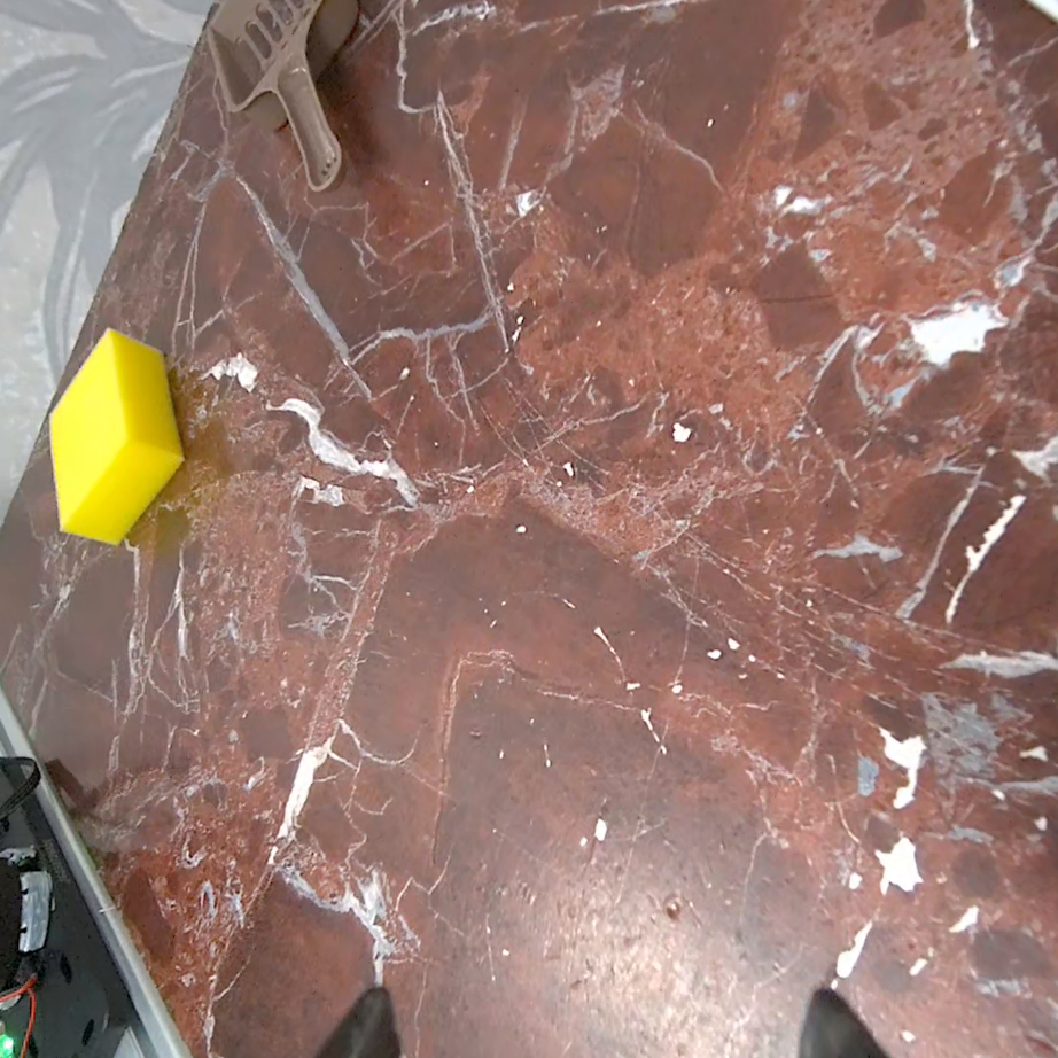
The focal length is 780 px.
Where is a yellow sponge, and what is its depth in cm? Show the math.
Pixel: (115, 438)
Edge pixels: (60, 517), (165, 367)
Apparent size = √((165 - 60)² + (517 - 367)²) = 183 px
True size ≈ 9.5 cm
Distance = focal length × true size / apparent size = 780 × 9.5 / 183 = 40.5 cm
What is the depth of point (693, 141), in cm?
26.0
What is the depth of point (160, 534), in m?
0.415
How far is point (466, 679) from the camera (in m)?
0.270
